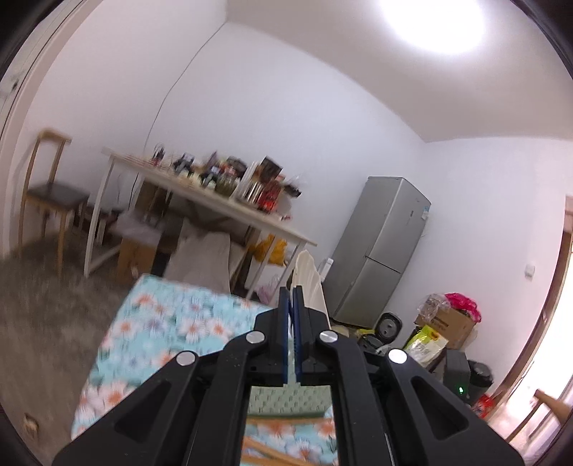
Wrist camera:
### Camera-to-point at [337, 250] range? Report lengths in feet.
8.2 feet.

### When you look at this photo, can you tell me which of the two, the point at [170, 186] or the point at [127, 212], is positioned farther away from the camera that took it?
The point at [127, 212] is further.

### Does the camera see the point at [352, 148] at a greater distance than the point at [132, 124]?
yes

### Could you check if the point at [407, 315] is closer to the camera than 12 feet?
yes

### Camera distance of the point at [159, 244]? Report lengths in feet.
Around 3.9 feet.

